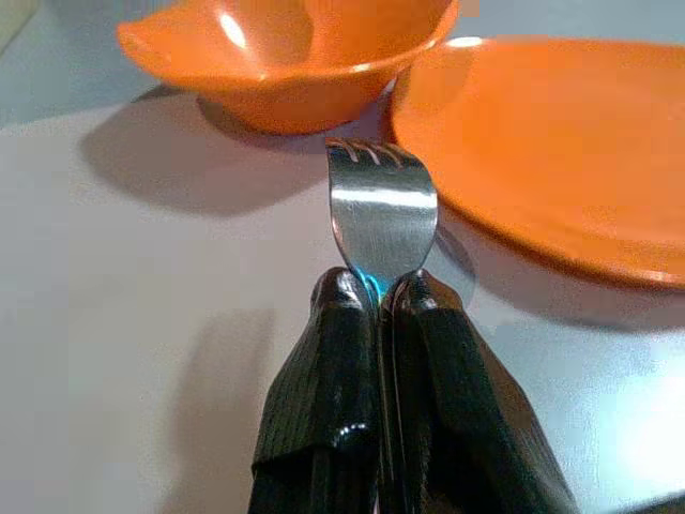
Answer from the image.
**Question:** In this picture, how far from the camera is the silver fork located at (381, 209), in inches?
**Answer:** 4.4 inches

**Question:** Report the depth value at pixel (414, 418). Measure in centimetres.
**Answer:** 6.5 centimetres

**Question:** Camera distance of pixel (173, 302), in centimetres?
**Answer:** 17.1 centimetres

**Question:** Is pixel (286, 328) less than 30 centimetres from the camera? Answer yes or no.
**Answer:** yes

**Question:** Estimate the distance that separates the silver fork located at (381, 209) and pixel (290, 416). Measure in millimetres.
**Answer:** 63 millimetres

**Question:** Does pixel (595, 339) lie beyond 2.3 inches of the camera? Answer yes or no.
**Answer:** yes

